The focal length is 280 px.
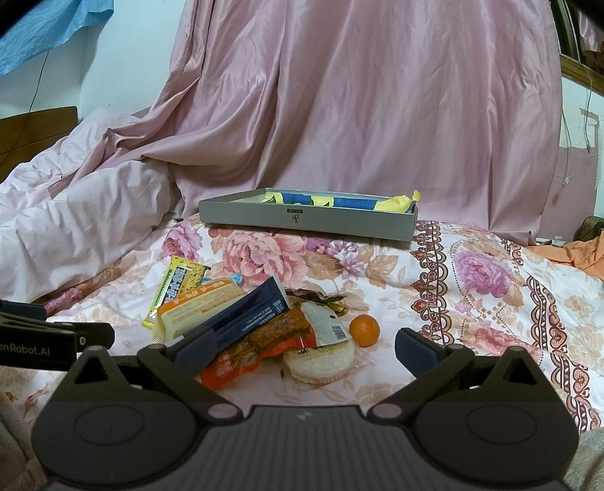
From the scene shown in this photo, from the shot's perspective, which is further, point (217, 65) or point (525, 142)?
point (217, 65)

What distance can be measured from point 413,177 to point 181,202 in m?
0.564

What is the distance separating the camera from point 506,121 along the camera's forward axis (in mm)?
498

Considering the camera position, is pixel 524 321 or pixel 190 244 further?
pixel 190 244

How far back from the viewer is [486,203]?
0.618 meters

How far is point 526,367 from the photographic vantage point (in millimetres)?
61

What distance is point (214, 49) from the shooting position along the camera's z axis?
524 millimetres

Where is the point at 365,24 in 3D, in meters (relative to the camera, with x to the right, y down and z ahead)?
(0.154, -0.612, 0.515)

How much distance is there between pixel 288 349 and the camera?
0.879 feet

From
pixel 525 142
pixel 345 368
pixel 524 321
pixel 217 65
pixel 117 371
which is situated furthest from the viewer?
pixel 217 65

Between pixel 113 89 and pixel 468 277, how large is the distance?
56.24 inches

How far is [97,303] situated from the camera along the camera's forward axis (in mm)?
326

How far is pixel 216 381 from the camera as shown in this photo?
24.0 cm

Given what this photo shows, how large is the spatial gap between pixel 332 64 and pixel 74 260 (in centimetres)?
73.3

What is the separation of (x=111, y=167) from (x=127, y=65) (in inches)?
32.70

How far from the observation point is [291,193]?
638 millimetres

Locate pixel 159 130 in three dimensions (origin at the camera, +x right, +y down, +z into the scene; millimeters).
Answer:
(-380, -341, 595)

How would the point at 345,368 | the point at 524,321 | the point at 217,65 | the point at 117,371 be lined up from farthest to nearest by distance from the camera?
the point at 217,65 → the point at 524,321 → the point at 345,368 → the point at 117,371

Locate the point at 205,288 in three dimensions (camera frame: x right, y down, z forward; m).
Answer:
(-0.116, 0.031, 0.307)

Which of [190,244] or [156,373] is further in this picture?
[190,244]

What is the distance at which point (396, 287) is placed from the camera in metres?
0.371

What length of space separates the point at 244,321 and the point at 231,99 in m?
0.555

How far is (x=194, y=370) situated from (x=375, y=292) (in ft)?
1.012
